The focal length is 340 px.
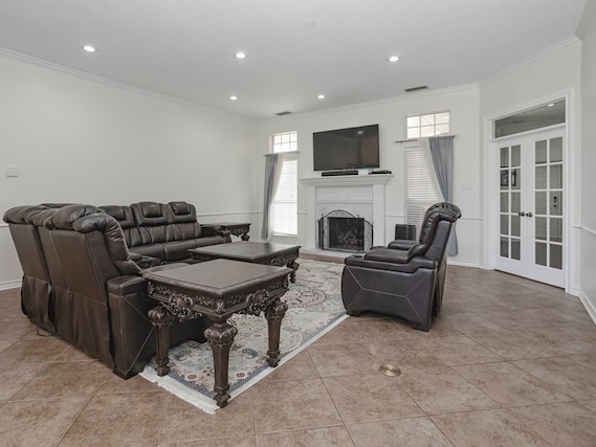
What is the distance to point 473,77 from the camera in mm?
5384

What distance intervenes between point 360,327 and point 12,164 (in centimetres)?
472

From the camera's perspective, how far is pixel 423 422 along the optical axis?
1.80 m

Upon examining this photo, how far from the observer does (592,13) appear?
3.44 meters

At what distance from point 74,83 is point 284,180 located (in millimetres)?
4387

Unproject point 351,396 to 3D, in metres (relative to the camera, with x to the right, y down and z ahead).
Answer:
(0.32, 1.03, 2.02)

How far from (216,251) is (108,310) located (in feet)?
6.48

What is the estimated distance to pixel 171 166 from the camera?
6.19 metres

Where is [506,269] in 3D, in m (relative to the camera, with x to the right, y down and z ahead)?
(3.18, 0.71, 5.29)

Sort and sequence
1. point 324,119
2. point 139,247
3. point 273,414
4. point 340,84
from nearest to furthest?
point 273,414, point 139,247, point 340,84, point 324,119

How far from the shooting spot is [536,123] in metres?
4.71

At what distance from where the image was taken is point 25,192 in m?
4.33

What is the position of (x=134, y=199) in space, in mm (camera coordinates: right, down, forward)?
(-2790, -411, 5628)

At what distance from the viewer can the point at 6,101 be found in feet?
13.6

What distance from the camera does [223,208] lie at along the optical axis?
7351 mm

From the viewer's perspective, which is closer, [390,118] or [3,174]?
[3,174]

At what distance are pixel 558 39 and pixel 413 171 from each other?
264cm

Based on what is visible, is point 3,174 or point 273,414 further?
point 3,174

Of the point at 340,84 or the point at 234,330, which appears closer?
the point at 234,330

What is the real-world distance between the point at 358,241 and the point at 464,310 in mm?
3395

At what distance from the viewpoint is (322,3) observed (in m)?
3.28

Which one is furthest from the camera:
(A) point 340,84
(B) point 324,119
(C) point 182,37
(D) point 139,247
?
(B) point 324,119

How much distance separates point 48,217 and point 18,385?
3.62ft
